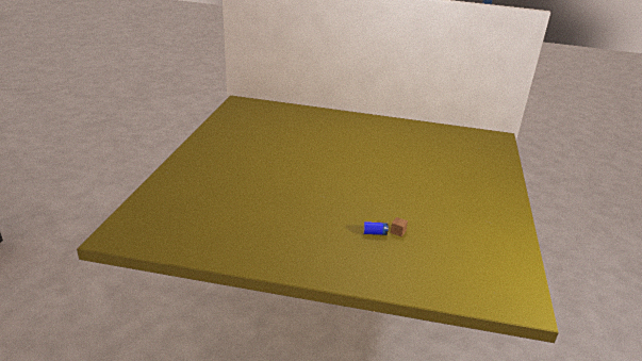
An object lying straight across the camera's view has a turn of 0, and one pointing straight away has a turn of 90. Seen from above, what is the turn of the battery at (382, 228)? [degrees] Approx. 2 degrees
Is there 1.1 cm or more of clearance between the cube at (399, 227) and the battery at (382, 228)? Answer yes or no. No
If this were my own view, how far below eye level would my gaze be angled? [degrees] Approx. 30 degrees
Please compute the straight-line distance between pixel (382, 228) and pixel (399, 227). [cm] Approx. 3.7 cm
